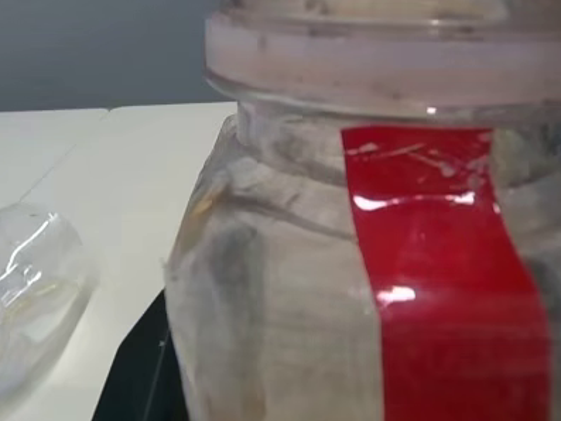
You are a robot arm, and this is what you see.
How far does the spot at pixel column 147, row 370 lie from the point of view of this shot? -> ~6.7 cm.
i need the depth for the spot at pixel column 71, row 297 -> ~31.6 cm.
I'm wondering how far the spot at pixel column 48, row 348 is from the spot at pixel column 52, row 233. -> ~5.9 cm.
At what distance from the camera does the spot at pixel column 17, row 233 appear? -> ~29.0 cm.
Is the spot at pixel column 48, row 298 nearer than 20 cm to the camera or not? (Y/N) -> N.
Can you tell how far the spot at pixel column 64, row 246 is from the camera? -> ~30.6 cm.
